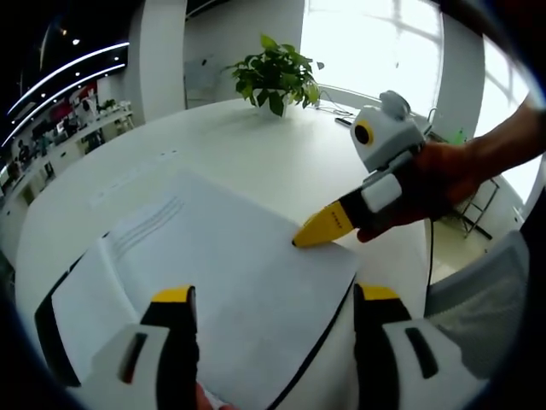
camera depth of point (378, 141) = 6.0 inches
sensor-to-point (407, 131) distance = 5.0 inches
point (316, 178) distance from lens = 13.4 inches
